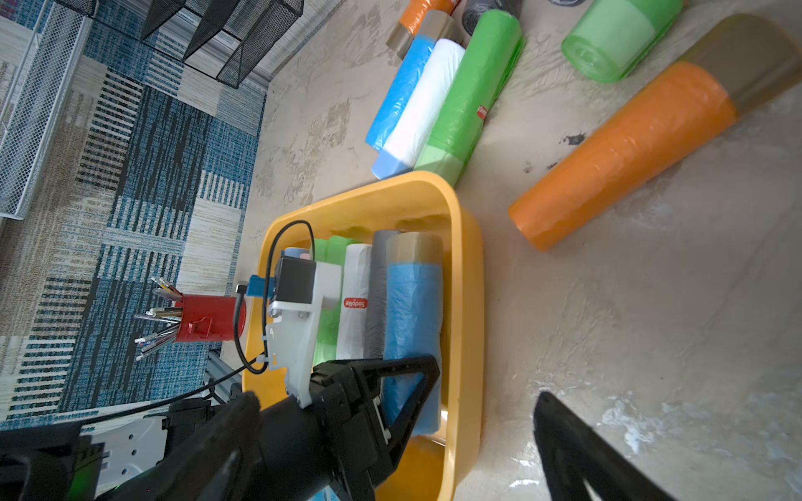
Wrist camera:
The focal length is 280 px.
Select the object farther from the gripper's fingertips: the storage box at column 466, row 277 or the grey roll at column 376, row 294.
the grey roll
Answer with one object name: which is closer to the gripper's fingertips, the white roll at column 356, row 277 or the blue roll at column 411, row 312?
the blue roll
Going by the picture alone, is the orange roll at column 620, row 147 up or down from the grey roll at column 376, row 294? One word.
up
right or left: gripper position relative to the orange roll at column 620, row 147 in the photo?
left
